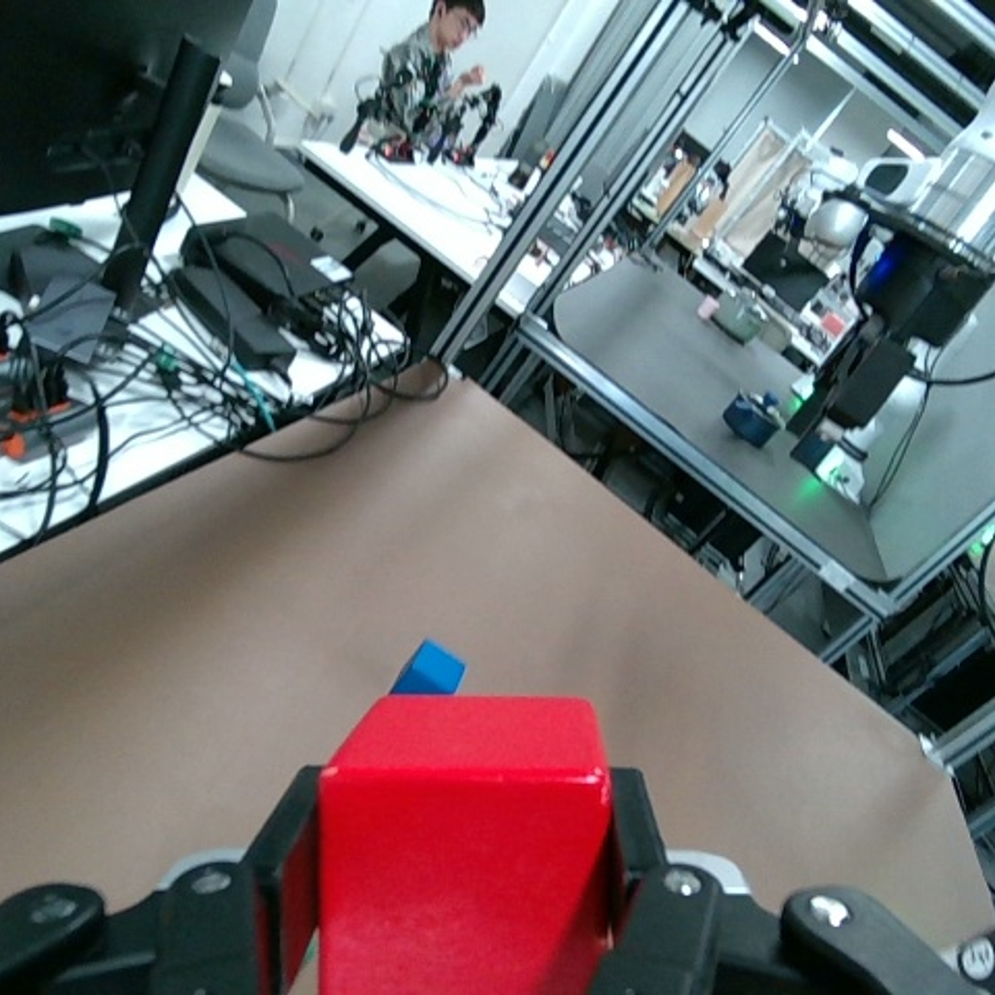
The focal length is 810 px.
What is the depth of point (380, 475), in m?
1.08
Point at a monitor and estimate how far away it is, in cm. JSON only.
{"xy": [30, 104], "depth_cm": 75.0}
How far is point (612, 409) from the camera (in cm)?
218.0
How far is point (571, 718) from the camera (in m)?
0.17
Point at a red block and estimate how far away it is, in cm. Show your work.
Pixel: (463, 807)
Edge pixels: (322, 845), (608, 845)
Apparent size = 608 - 322 = 286 px
Actual size ≈ 4.8 cm
Depth = focal length * actual size / apparent size = 810 * 4.8 / 286 = 13.6 cm
